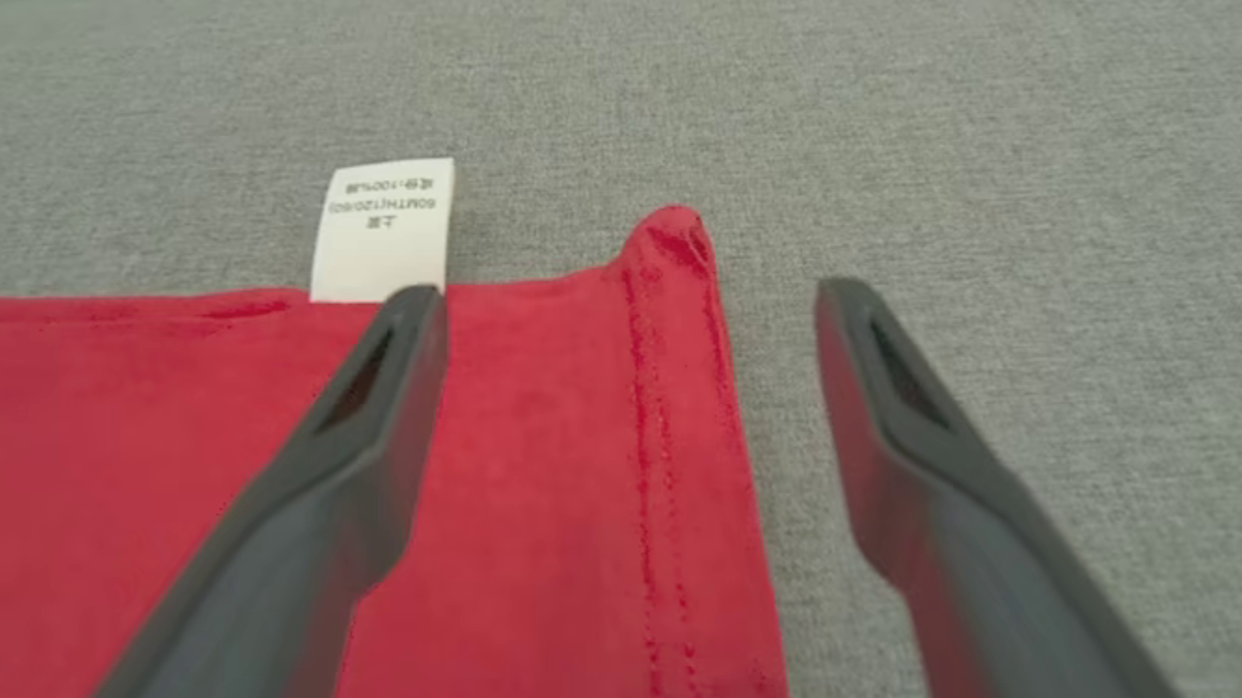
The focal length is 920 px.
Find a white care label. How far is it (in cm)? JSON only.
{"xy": [384, 231], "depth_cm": 18.6}
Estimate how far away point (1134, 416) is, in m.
0.17
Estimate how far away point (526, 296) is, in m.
0.19
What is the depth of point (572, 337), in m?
0.18
